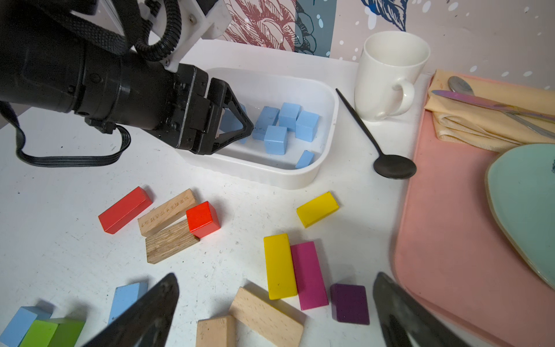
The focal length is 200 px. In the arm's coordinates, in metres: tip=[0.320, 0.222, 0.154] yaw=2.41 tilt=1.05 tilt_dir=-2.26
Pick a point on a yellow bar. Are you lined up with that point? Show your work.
Yellow bar: pixel (279, 264)
Spot straight below the gripper: (283, 297)
Offset right in the picture ~ -0.004 m
Offset up in the picture ~ 0.029 m
Picture right, in the arm's axes = (cos(yaw), sin(yaw)) = (cos(2.41), sin(2.41)) = (-0.744, 0.668)
Picture up, in the arm's axes = (-sin(yaw), cos(yaw)) = (-0.668, -0.744)
Move = offset right * picture right + offset up * picture up = -0.004 * (-0.744, 0.668) + 0.029 * (-0.668, -0.744) = (-0.016, -0.024) m
Target = tip + move = (0.320, 0.222) + (-0.016, -0.024) = (0.304, 0.198) m
Distance to move = sqrt((-0.016)**2 + (-0.024)**2) = 0.029 m
Lined up (within 0.02 m)? 0.029 >= 0.02, so no
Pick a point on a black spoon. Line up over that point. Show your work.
Black spoon: pixel (390, 168)
Spot straight below the gripper: (283, 297)
Offset right in the picture ~ 0.146 m
Offset up in the picture ~ 0.142 m
Picture right, in the arm's axes = (cos(yaw), sin(yaw)) = (cos(2.41), sin(2.41)) = (-0.744, 0.668)
Picture up, in the arm's axes = (-sin(yaw), cos(yaw)) = (-0.668, -0.744)
Move = offset right * picture right + offset up * picture up = 0.146 * (-0.744, 0.668) + 0.142 * (-0.668, -0.744) = (-0.203, -0.008) m
Target = tip + move = (0.320, 0.222) + (-0.203, -0.008) = (0.117, 0.214) m
Distance to move = sqrt((-0.203)**2 + (-0.008)**2) = 0.203 m
Lined up already (within 0.02 m)? 0.203 >= 0.02, so no
